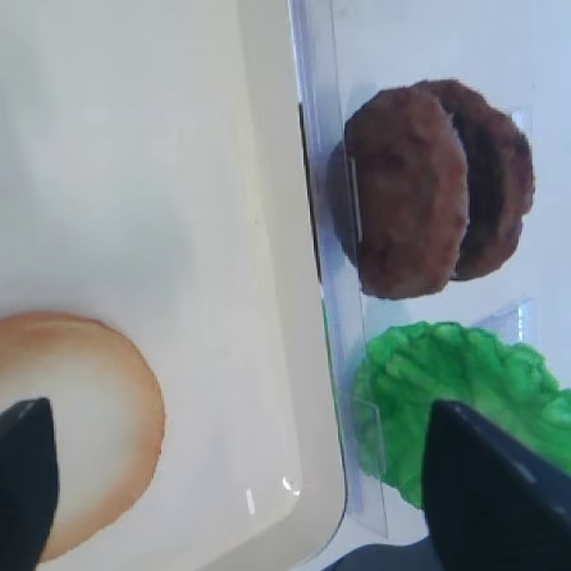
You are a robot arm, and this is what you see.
In the camera on the hand, the white tray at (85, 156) is how much up or down from the gripper center line?
1: up 0.025 metres
2: down 0.025 metres
=> 1
Is the white tray left or right of the robot hand?
1: right
2: left
=> 2
How far is the white tray in front of your fingers, counting only the gripper's forward direction?
1: 0.145 metres
2: 0.320 metres
3: 0.215 metres
4: 0.476 metres
=> 1
